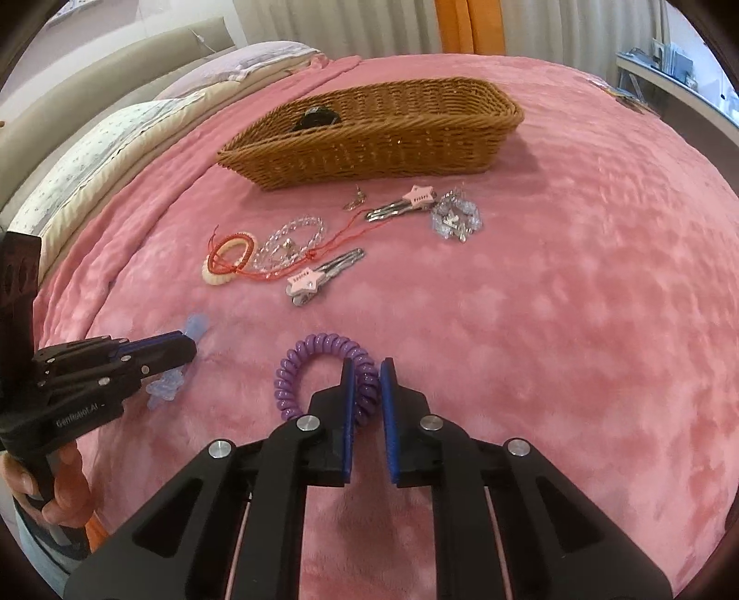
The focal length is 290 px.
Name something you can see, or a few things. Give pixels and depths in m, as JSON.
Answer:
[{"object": "blanket", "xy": [578, 323], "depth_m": 0.121}, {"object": "purple coil", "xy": [324, 374], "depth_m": 0.136}, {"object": "basket", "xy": [384, 139], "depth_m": 0.190}]

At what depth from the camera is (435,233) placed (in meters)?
0.180

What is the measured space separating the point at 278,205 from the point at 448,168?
15.4 cm

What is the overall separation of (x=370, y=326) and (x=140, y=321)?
20.7cm

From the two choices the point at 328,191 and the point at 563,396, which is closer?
the point at 563,396

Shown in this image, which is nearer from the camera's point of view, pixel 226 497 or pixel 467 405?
pixel 226 497

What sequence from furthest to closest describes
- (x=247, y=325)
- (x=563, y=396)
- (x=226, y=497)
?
(x=247, y=325), (x=563, y=396), (x=226, y=497)

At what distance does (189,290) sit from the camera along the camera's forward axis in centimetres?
20.0

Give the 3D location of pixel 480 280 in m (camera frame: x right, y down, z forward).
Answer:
(0.063, -0.011, 0.151)

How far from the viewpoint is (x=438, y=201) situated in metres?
0.200

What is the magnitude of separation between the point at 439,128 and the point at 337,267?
4.83 inches

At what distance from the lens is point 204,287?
0.647 feet

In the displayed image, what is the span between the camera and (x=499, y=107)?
0.192 m

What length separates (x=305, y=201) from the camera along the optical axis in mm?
238

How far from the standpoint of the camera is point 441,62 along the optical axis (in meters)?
0.703

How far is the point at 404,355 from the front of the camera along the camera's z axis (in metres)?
0.134

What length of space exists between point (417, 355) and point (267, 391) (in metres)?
0.078

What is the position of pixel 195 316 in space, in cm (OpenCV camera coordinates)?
(-12.6, 1.2, 18.1)
